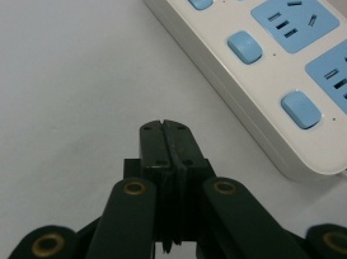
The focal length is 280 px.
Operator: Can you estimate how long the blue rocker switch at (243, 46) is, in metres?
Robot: 0.018 m.
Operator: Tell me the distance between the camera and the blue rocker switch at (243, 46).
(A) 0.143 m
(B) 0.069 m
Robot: (A)
